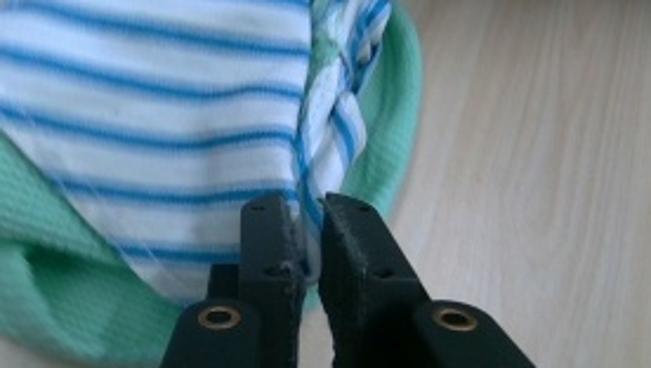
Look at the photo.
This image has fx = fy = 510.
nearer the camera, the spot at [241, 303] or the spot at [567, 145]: the spot at [241, 303]
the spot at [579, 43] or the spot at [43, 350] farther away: the spot at [579, 43]
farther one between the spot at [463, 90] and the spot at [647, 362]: the spot at [463, 90]
